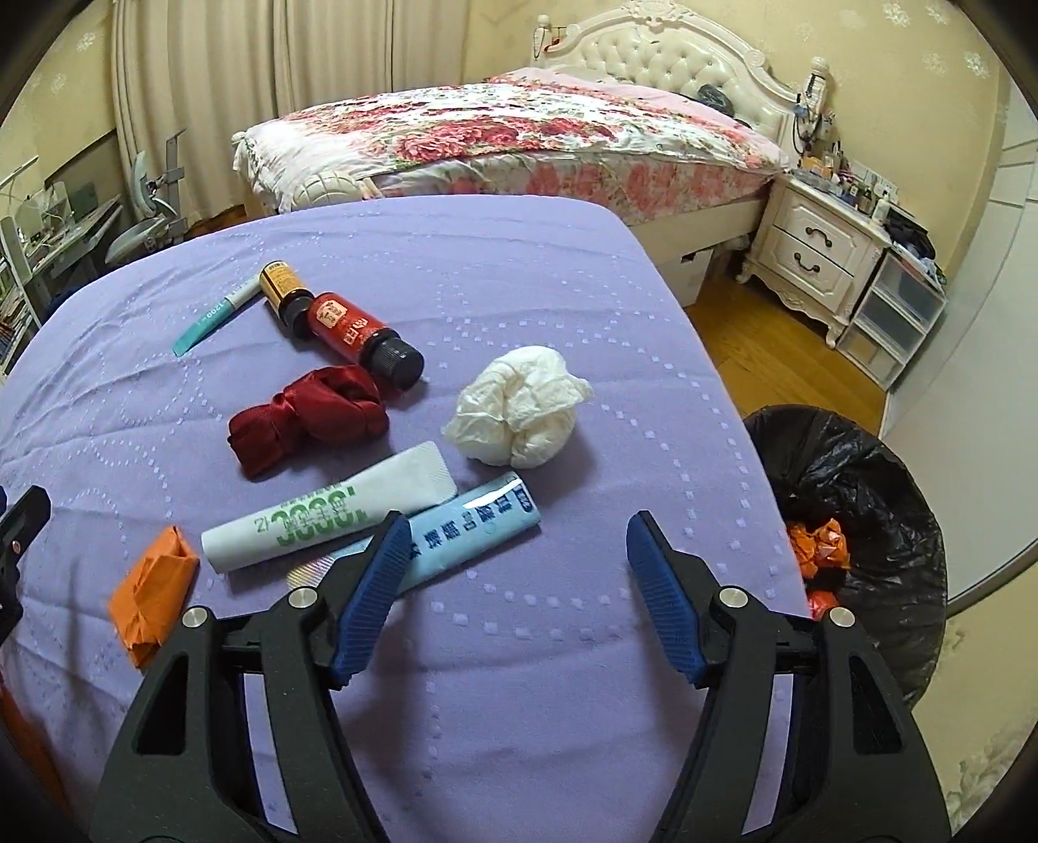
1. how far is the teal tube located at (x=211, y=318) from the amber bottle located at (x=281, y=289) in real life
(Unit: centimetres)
6.6
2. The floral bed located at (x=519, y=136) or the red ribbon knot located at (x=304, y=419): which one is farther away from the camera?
floral bed
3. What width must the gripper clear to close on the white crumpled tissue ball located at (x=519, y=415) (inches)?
1.7
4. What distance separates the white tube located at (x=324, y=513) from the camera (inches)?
4.7
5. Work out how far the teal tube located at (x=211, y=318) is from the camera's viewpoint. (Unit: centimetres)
19.3
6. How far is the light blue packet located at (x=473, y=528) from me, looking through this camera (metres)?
0.122
